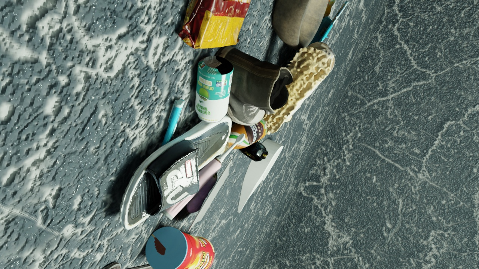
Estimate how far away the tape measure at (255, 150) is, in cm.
89.2
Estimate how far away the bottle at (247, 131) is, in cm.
75.9
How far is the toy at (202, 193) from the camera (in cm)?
74.2
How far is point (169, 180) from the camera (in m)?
0.52
